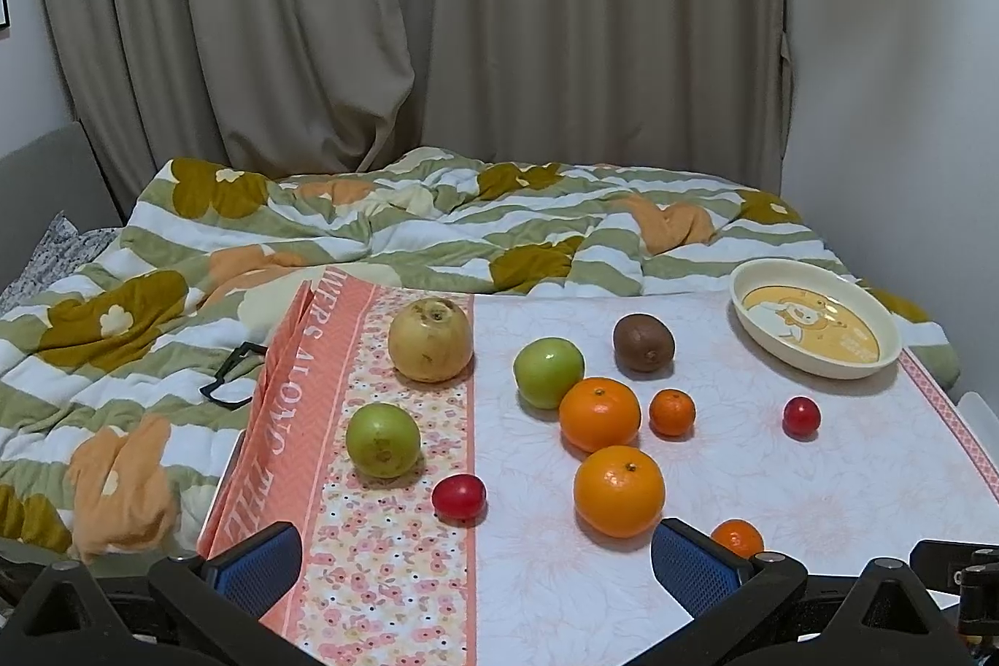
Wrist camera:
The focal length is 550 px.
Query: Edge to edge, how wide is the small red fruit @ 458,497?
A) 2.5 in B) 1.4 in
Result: B)
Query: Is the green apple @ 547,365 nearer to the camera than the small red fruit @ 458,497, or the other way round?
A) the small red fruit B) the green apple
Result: A)
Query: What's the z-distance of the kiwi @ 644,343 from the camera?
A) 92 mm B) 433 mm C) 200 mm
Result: B)
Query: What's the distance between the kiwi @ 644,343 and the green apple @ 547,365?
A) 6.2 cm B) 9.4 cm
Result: B)
